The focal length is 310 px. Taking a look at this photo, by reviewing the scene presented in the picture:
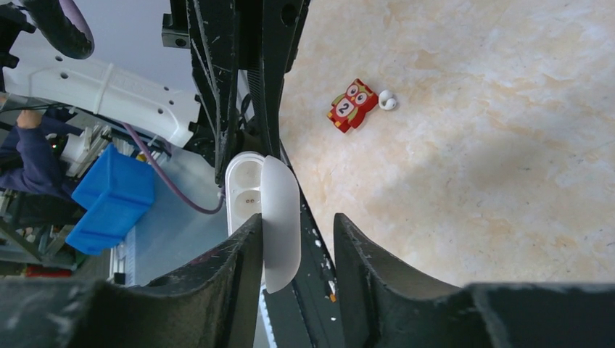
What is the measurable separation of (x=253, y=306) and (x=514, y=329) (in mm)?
93

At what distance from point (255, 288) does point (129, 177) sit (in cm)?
74.2

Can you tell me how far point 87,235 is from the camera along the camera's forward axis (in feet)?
2.387

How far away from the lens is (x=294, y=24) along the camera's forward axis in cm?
14.0

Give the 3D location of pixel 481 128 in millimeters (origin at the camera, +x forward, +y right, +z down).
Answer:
(335, 187, -51)

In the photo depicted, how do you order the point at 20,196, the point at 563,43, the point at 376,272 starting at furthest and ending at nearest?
the point at 20,196
the point at 563,43
the point at 376,272

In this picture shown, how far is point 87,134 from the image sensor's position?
1.229 m

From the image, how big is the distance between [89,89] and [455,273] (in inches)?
17.35

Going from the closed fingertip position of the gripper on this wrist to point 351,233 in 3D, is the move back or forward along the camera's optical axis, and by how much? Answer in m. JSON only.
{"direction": "back", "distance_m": 0.035}

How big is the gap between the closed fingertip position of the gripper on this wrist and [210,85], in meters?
0.081

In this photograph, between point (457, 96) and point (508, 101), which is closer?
point (508, 101)

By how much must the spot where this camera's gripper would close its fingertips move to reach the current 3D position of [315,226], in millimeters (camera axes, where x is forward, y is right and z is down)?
(284, 14, 49)

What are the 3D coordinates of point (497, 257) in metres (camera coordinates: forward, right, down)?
(0.287, 0.175, 0.075)

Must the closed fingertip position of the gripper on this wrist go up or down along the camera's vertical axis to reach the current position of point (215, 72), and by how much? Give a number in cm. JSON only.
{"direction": "up", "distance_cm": 6.6}

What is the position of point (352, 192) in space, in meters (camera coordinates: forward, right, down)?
(0.414, 0.058, 0.022)

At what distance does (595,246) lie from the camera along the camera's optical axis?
24.8 centimetres

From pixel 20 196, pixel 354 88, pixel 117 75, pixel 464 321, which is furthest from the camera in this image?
pixel 20 196

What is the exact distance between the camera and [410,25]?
443 millimetres

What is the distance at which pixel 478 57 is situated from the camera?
36.4 cm

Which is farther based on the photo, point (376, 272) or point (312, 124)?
point (312, 124)

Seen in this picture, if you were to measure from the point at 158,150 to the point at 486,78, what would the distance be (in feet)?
2.441

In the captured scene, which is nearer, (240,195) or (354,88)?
(240,195)

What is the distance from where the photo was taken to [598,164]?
0.263 metres

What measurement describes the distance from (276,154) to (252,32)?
0.059m

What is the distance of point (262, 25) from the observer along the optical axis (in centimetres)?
14.3

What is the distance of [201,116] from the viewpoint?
1.377 feet

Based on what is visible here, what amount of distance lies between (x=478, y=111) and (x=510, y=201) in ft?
0.351
